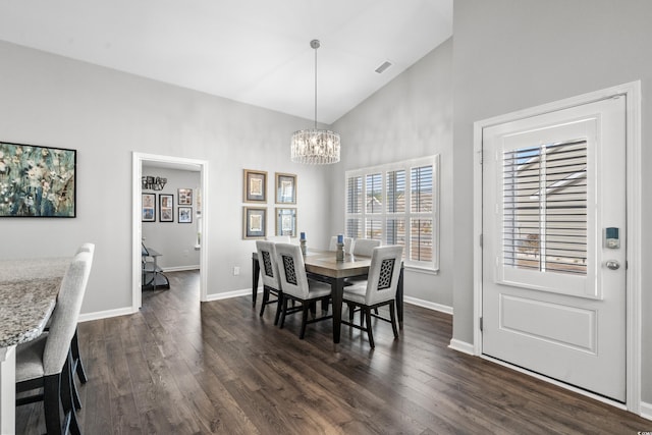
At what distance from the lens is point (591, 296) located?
2.25 meters

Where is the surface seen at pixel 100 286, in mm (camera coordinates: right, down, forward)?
(-2701, 829, 3982)

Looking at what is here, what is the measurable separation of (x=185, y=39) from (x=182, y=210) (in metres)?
4.72

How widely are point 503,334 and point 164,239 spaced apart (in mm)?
6894

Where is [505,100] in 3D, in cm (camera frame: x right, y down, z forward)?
(146, -95, 271)

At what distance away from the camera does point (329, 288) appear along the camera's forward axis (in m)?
3.63

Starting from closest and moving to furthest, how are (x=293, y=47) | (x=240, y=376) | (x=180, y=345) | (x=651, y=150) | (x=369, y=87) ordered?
(x=651, y=150) < (x=240, y=376) < (x=180, y=345) < (x=293, y=47) < (x=369, y=87)

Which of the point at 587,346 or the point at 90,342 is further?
the point at 90,342

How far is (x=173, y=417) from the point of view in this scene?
205cm

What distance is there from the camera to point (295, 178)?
5750 millimetres

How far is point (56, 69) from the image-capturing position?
145 inches

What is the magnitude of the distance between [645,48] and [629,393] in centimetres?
216

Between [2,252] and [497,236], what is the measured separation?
4.82 meters

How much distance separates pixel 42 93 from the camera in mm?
3611

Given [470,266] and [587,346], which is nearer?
[587,346]

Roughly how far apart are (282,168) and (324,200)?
41.3 inches

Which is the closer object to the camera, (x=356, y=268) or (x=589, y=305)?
(x=589, y=305)

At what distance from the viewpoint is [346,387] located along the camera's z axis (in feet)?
7.86

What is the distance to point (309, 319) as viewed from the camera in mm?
3934

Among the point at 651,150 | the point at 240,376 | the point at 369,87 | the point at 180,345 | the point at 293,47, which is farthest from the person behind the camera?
the point at 369,87

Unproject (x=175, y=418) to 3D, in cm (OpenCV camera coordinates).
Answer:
(-92, 123, 204)

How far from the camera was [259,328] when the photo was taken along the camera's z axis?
365 cm

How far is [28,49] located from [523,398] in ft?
18.3
